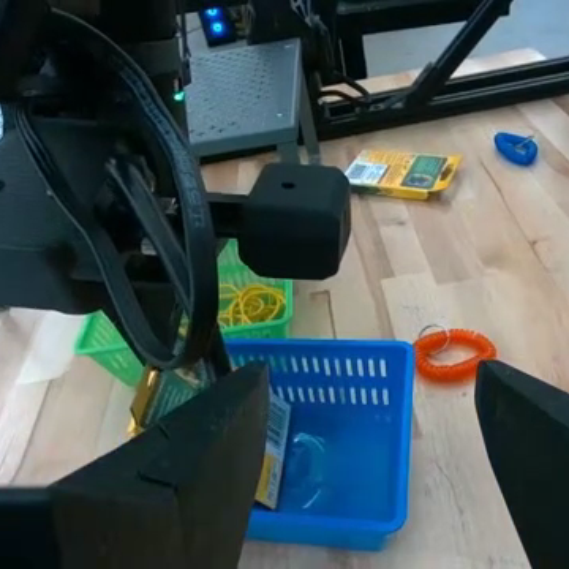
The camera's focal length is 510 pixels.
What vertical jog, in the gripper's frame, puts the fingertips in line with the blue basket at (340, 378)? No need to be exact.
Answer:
down: 4 in
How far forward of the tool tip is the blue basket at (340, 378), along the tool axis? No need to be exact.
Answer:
7 in
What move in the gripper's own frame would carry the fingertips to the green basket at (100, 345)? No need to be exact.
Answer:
left: 7 in, down: 4 in, forward: 9 in
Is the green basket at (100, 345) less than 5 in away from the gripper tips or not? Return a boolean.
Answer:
false
